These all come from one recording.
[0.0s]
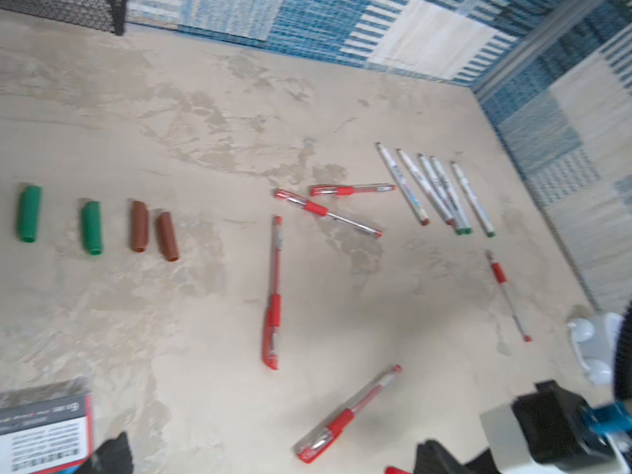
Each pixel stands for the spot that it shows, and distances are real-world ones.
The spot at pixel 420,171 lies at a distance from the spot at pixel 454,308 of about 20.7 centimetres.
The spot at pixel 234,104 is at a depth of 43.1 centimetres.
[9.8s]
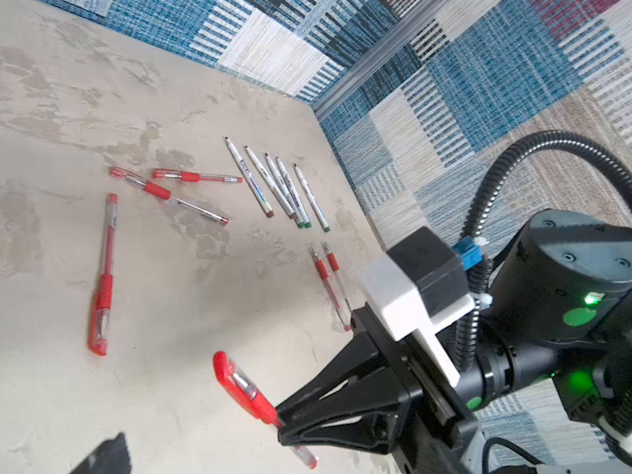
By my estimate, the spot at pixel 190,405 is 30.3 centimetres from the camera.
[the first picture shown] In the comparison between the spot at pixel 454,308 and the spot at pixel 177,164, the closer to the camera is the spot at pixel 177,164.
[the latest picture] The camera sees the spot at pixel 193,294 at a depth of 36.2 centimetres.
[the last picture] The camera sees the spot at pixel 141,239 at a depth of 34.4 centimetres.
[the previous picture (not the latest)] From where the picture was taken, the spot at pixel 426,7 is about 61.5 centimetres away.
